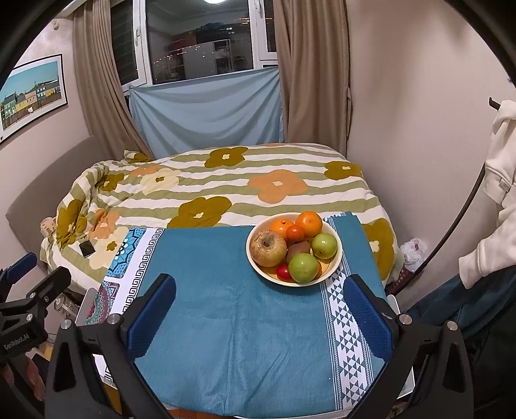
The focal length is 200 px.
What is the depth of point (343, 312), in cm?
31.1
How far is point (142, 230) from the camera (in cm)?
51.5
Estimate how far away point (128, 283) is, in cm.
37.7
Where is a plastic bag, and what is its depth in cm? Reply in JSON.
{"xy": [414, 251], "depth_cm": 67.1}
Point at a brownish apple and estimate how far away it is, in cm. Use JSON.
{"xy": [268, 248], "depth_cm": 36.0}
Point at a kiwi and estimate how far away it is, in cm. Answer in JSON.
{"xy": [298, 250], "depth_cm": 36.9}
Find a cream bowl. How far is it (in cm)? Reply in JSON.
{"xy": [337, 264], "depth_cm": 35.2}
